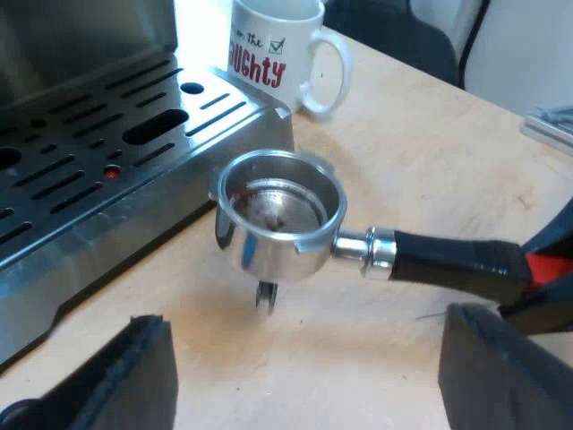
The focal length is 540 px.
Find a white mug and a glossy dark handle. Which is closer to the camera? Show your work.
White mug: pixel (277, 35), depth ~ 45.8 cm
Glossy dark handle: pixel (490, 269), depth ~ 26.9 cm
Compare the depths: 26.9 < 45.8
Answer: glossy dark handle
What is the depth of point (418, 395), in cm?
32.8
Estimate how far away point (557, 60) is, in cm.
114.2
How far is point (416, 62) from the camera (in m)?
1.017
